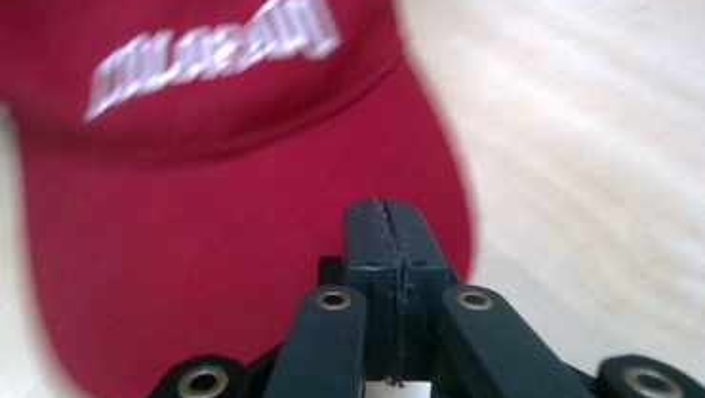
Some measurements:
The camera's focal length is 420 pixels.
Distance of the surface at 27,256 from the lens?
A) 3 inches B) 6 inches
B
Can you tell how far the surface at 467,179 is from the camera?
A) 6 inches B) 4 inches C) 2 inches D) 10 inches
A
Say the depth of the surface at 652,115.
A) 5 inches B) 16 inches C) 7 inches D) 10 inches
C
I'd like to know which is nearer the camera: the surface at 231,294 or the surface at 591,204.
A) the surface at 591,204 B) the surface at 231,294
B
